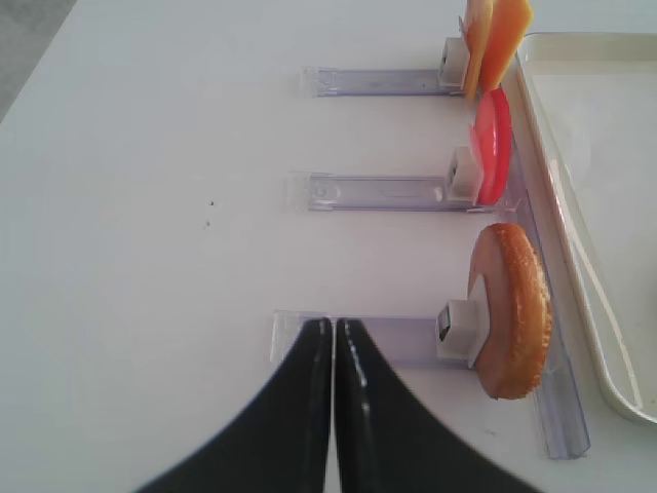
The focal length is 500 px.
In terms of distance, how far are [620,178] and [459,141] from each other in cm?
11.9

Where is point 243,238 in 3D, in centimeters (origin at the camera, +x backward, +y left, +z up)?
(-35.9, 6.1, -1.1)

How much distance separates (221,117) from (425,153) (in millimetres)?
178

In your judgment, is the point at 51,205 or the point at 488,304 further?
the point at 51,205

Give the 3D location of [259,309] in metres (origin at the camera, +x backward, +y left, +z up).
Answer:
(-0.325, 0.046, -0.056)

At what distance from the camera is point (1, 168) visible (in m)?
0.410

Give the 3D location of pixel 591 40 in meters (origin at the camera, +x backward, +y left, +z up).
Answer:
(-0.443, -0.229, 0.160)

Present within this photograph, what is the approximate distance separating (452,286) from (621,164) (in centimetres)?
16.7

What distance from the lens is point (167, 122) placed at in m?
0.434

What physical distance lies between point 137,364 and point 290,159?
188 millimetres

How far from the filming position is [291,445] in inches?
2.64

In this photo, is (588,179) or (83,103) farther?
(83,103)

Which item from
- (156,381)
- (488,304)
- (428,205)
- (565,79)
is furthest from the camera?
(565,79)

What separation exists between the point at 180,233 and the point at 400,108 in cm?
21.3

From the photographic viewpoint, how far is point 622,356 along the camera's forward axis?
0.957 feet

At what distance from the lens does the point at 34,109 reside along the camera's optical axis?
44.8cm

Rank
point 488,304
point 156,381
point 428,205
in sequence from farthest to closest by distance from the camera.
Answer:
point 428,205, point 156,381, point 488,304

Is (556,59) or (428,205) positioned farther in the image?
(556,59)

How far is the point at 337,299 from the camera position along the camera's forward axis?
327mm

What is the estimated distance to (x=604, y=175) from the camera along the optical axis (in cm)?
37.1

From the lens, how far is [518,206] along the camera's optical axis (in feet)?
1.168

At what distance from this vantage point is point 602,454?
0.862ft

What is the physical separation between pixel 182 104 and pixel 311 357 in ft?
1.302
